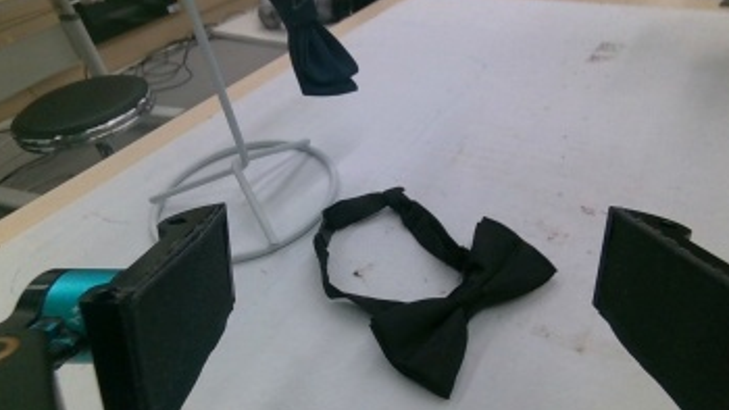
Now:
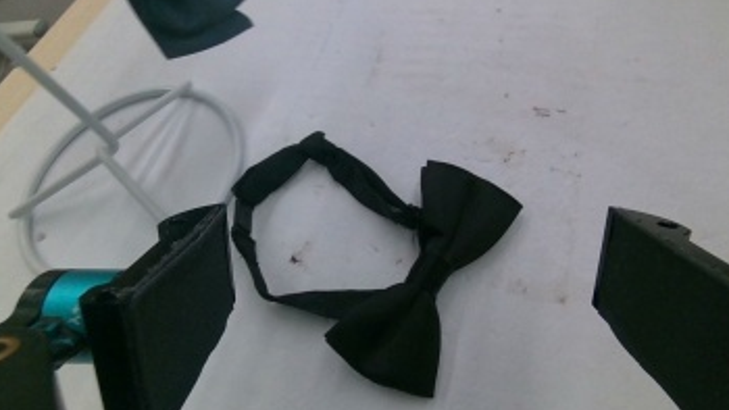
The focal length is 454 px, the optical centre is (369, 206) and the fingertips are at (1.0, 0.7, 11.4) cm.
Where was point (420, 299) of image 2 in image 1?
[455, 313]
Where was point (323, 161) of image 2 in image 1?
[399, 209]
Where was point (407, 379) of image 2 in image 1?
[429, 377]
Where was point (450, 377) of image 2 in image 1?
[467, 388]
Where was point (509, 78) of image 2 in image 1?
[564, 182]
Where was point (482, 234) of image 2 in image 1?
[518, 281]
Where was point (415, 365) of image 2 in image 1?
[439, 366]
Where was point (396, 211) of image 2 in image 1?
[449, 251]
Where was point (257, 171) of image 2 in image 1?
[344, 205]
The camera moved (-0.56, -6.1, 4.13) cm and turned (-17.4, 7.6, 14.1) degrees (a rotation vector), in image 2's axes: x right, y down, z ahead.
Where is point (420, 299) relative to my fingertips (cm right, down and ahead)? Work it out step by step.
In image 1: (455, 313)
Lens distortion: small
With the camera's turn undone = (455, 313) rotated by (17.4, -7.6, -14.1) degrees = (399, 158)
Disparity in y = 158 - 299 = -141 px
Pixels from centre = 158 - 206 = -48 px
Depth = (focal length * move down - pixels from centre * move ahead) / disparity = (454 * (-6.1) - (-48) * 4.13) / (-141) = (-2769.4 - (-198.24)) / (-141) = -2571.16 / (-141) = 18.2 cm
Right of the camera = (x - centre x) * depth / focal length = (420 - 369) * 18.2 / 454 = 2.0 cm
Down from the camera = (y - centre y) * depth / focal length = (299 - 206) * 18.2 / 454 = 3.7 cm
From the fingertips = (right, down, depth) - fingertips = (2.0, 3.7, 18.2) - (1.0, 0.7, 11.4) = (1.0, 3.0, 6.8) cm
Between the fingers? no
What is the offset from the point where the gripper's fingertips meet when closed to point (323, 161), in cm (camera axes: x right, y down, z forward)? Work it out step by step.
In image 1: (399, 209)
Lens distortion: small
With the camera's turn undone = (399, 209) rotated by (17.4, -7.6, -14.1) degrees = (321, 68)
Disparity in y = 68 - 161 = -93 px
Pixels from centre = 68 - 206 = -138 px
Depth = (focal length * move down - pixels from centre * move ahead) / disparity = (454 * (-6.1) - (-138) * 4.13) / (-93) = (-2769.4 - (-569.94)) / (-93) = -2199.46 / (-93) = 23.7 cm
Right of the camera = (x - centre x) * depth / focal length = (323 - 369) * 23.7 / 454 = -2.4 cm
Down from the camera = (y - centre y) * depth / focal length = (161 - 206) * 23.7 / 454 = -2.3 cm
From the fingertips = (right, down, depth) - fingertips = (-2.4, -2.3, 23.7) - (1.0, 0.7, 11.4) = (-3.4, -3.0, 12.3) cm
Between the fingers? no
